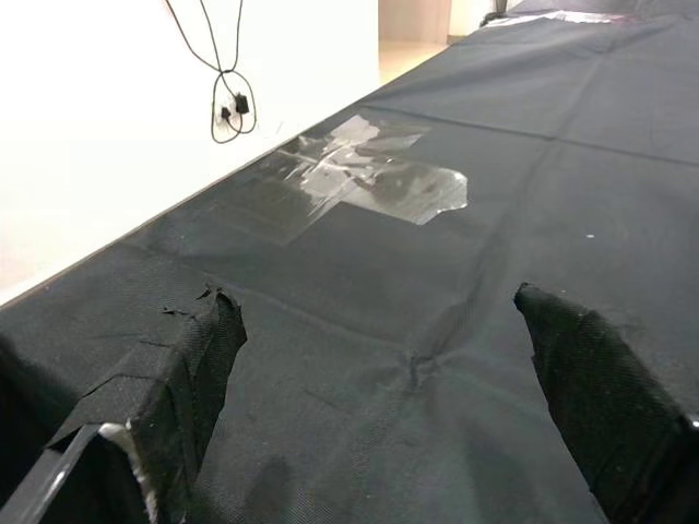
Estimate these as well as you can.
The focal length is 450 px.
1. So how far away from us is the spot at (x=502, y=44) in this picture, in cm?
48.0 centimetres, roughly.
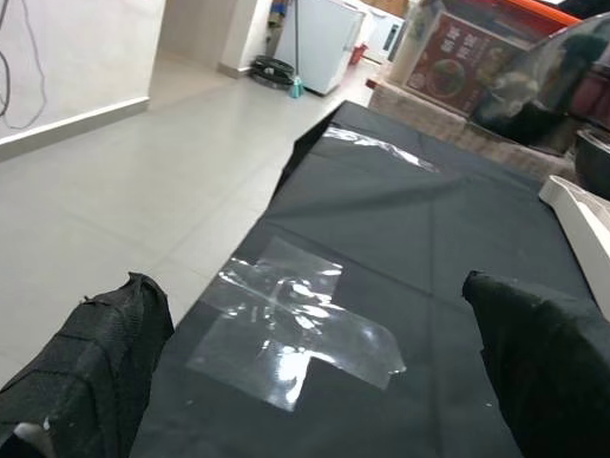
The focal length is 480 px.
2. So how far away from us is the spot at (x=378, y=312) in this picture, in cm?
33.9 centimetres, roughly.
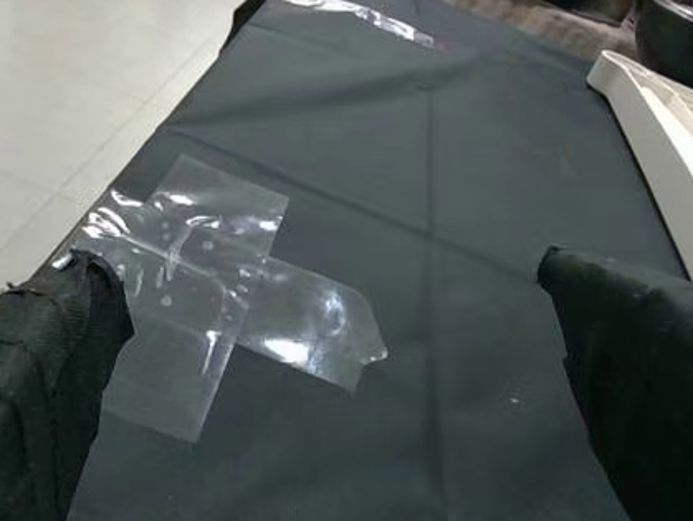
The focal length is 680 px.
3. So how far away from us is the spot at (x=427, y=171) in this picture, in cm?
41.9 centimetres, roughly.
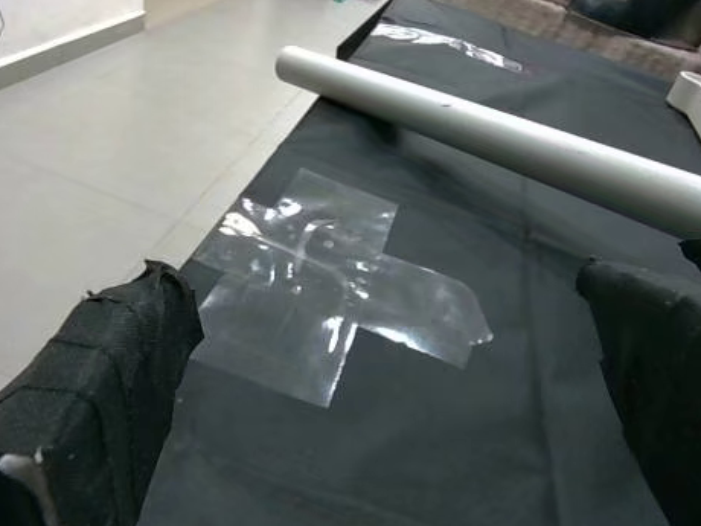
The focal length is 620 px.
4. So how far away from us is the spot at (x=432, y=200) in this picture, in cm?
36.2 centimetres, roughly.
